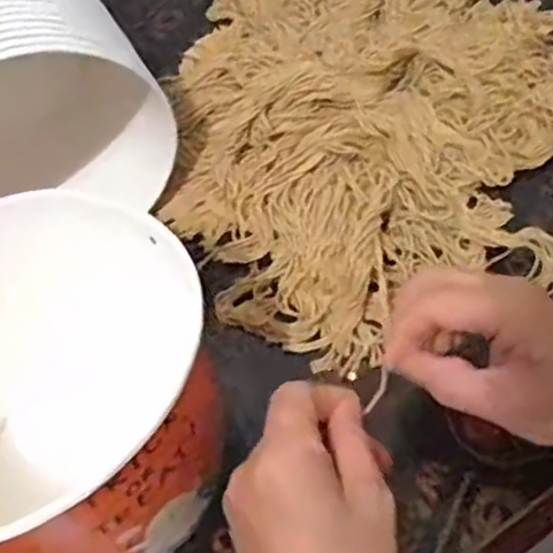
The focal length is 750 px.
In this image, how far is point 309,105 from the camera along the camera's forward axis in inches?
19.92

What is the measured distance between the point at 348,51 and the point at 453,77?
0.08 metres

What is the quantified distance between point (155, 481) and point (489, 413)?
0.495ft

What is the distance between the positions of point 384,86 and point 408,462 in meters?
0.27

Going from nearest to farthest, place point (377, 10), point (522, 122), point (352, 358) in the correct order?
point (352, 358) < point (522, 122) < point (377, 10)

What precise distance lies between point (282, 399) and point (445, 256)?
0.17m

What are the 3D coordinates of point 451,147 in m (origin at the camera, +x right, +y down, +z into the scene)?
(0.116, -0.086, 0.484)

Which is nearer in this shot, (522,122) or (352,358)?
(352,358)

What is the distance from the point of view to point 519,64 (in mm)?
518

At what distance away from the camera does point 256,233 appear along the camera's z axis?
0.49m

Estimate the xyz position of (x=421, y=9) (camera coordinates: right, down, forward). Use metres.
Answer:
(0.112, -0.206, 0.556)

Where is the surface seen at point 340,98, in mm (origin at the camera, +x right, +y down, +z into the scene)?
(44, -121, 499)

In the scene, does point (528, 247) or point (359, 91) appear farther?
point (359, 91)

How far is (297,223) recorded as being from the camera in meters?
0.47

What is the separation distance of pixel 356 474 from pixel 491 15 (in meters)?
0.37

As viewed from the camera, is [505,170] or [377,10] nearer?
[505,170]

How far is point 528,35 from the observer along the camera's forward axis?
0.52 meters

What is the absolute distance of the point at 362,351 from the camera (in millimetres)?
441

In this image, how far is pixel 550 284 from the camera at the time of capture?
0.45 metres

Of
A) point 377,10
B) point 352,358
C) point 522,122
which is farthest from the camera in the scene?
point 377,10

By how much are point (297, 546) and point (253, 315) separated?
0.586 ft

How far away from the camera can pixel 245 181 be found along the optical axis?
1.667ft

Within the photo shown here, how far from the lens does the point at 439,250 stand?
0.46 m
